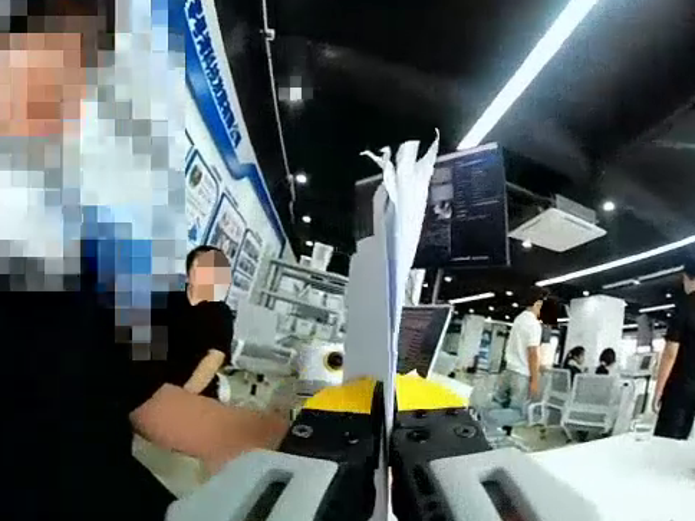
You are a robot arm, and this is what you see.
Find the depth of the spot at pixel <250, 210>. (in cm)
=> 355.5
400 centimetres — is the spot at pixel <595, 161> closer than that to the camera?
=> Yes.
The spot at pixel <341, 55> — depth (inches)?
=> 80.3
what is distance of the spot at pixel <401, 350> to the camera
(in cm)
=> 87.3
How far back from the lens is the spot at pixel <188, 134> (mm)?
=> 1783
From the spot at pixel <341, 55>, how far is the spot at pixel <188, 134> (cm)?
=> 133.4
